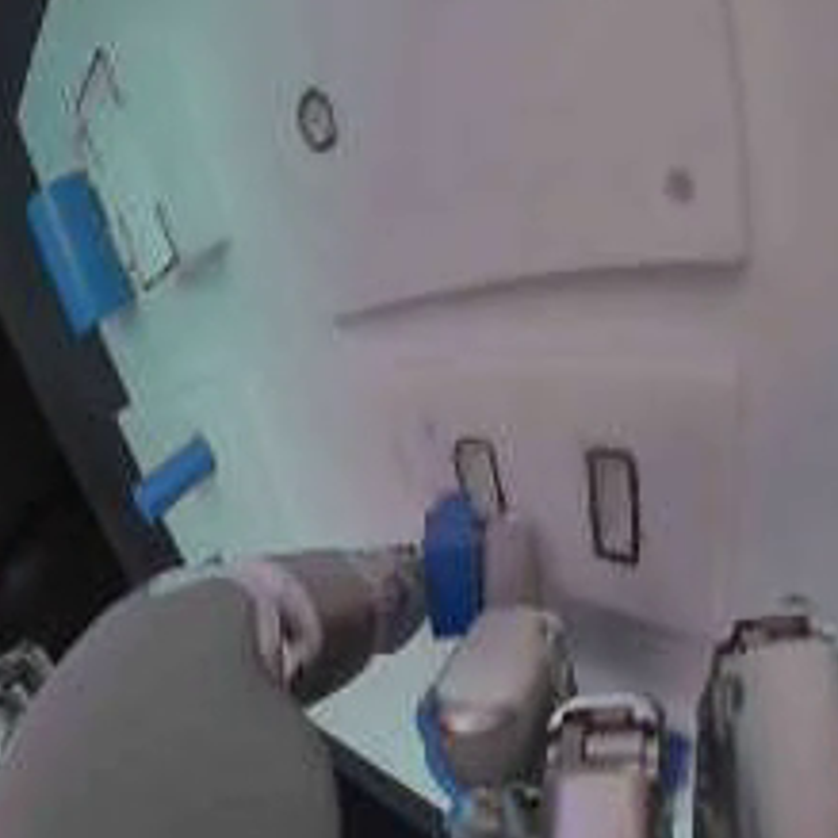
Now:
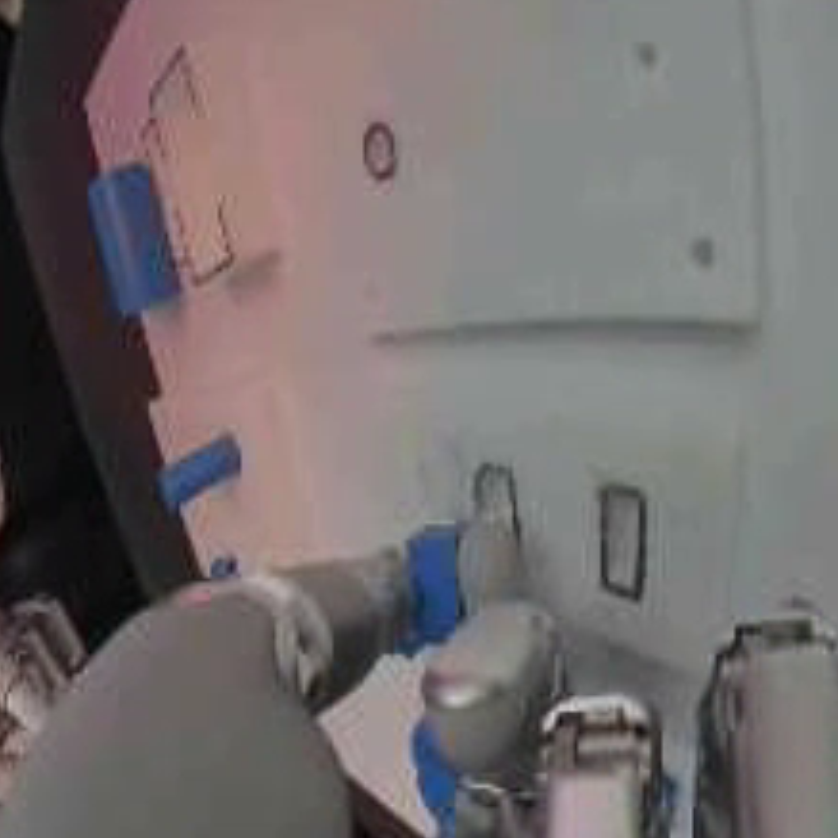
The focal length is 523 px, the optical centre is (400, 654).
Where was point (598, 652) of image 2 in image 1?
[596, 622]
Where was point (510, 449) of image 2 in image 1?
[489, 420]
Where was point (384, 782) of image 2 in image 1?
[387, 753]
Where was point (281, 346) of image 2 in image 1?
[240, 339]
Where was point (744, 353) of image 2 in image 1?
[733, 293]
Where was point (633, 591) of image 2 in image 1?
[628, 555]
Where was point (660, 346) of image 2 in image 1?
[640, 293]
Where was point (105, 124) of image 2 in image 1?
[38, 138]
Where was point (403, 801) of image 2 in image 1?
[409, 771]
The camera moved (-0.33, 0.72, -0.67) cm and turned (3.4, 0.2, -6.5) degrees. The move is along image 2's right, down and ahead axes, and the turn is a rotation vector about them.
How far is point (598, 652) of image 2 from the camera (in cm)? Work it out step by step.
In image 1: (596, 622)
Lens distortion: too large to triangulate
Depth: about 14.1 cm
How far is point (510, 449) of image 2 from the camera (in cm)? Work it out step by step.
In image 1: (489, 420)
Lens distortion: too large to triangulate
Depth: about 13.1 cm
